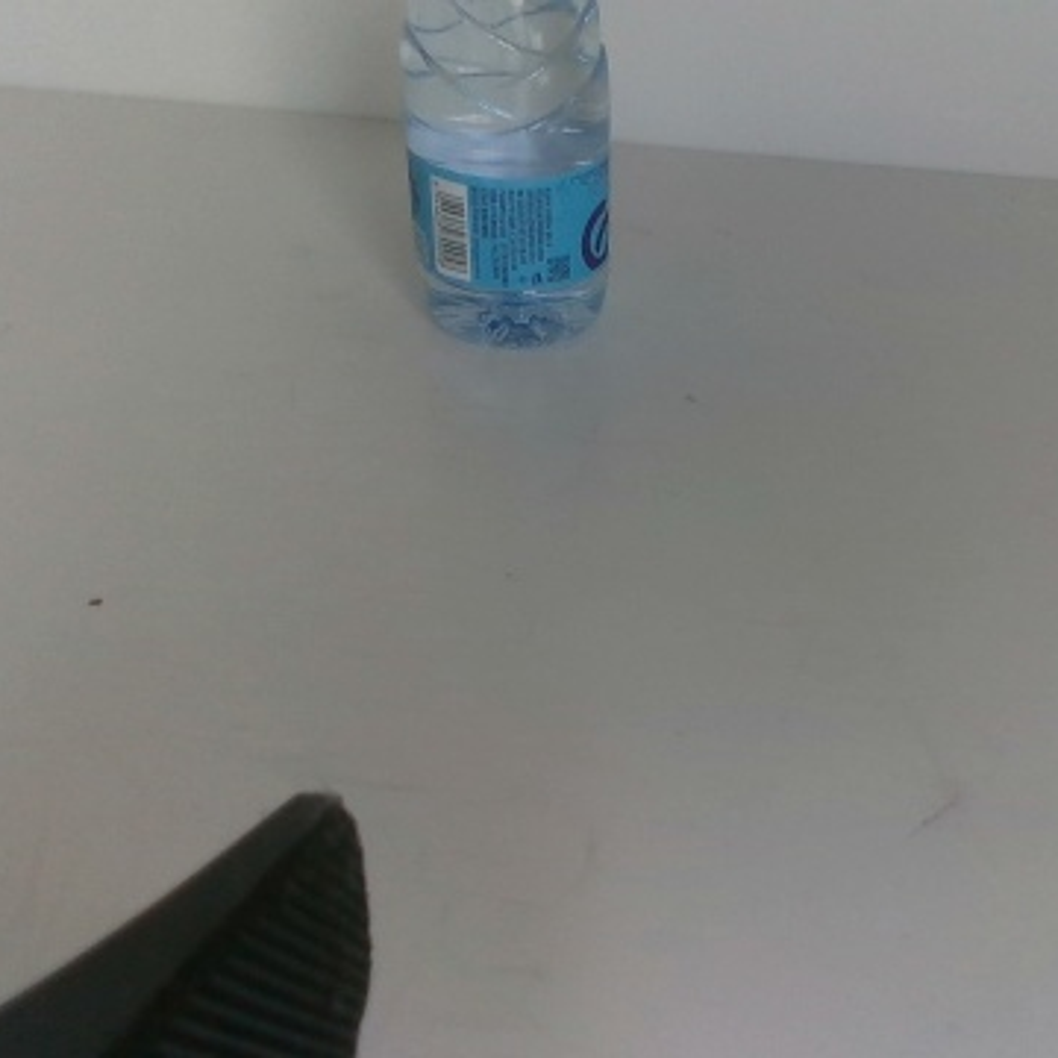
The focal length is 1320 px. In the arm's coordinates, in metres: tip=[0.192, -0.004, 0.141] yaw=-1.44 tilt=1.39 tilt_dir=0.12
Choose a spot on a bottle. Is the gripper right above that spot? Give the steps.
Bottle: at (504, 57)
Going straight down, the gripper lands: below the image
Gap right in the image ≈ -0.064 m
Gap up in the image ≈ 0.336 m
Image right, in the arm's axes = (cos(yaw), sin(yaw)) = (cos(-1.44), sin(-1.44)) = (0.130, -0.991)
Image up, in the arm's axes = (-sin(yaw), cos(yaw)) = (0.991, 0.130)
Move = gap right · image right + gap up · image up = -0.064 · (0.130, -0.991) + 0.336 · (0.991, 0.130) = (0.325, 0.107) m
Target = tip + move = (0.192, -0.004) + (0.325, 0.107) = (0.517, 0.103) m
Length of the move = √(0.325² + 0.107²) = 0.342 m
Lined up (within 0.02 m)? 0.342 ≥ 0.02, so no
